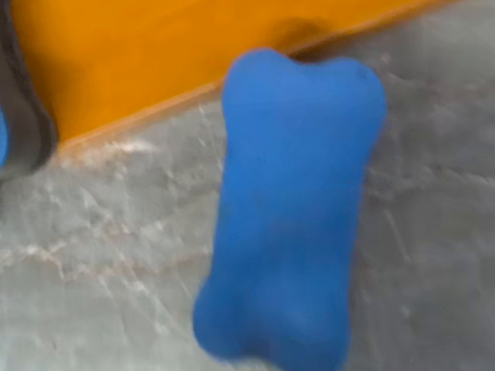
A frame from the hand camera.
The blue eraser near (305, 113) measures 3 cm across.
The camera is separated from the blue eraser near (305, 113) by 12 cm.
